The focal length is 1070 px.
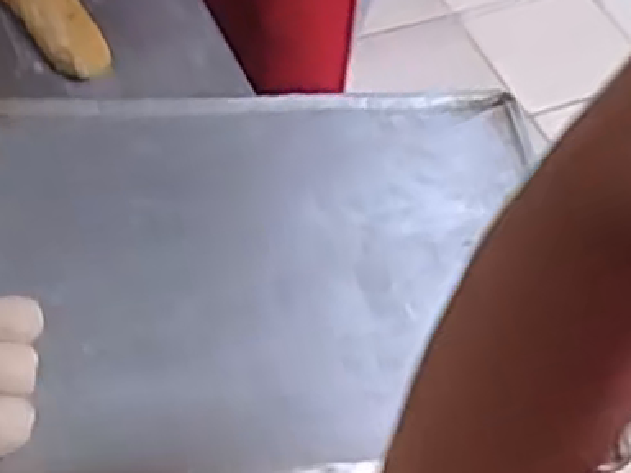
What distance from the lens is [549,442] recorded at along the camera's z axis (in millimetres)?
431

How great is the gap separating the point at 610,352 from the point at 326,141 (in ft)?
1.37

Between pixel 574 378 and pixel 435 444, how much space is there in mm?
59

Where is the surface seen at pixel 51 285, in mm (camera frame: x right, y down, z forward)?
(-180, 34, 721)

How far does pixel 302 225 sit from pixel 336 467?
7.42 inches

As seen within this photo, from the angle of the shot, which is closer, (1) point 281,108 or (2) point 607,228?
(2) point 607,228

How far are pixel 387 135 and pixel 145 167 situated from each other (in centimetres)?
18.5

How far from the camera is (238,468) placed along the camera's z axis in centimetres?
65.7

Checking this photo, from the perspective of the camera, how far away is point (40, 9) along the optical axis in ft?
2.89

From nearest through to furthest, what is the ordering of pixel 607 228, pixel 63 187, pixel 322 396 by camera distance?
pixel 607 228 < pixel 322 396 < pixel 63 187

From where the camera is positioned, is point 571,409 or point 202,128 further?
point 202,128

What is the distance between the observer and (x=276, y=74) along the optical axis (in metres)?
1.23

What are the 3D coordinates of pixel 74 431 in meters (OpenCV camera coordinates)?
(-0.151, 0.122, 0.659)

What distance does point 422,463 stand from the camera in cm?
42.4

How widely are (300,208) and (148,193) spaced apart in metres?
0.11

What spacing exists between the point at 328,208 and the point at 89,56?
0.23 metres

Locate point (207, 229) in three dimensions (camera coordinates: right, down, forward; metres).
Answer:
(-0.077, -0.005, 0.767)

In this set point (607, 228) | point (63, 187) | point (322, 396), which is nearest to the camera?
point (607, 228)

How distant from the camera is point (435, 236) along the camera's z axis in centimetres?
77.1

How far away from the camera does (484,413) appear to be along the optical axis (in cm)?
42.6

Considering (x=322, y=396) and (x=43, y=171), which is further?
(x=43, y=171)

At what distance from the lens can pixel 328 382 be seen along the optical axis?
703 millimetres

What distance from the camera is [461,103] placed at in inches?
34.34
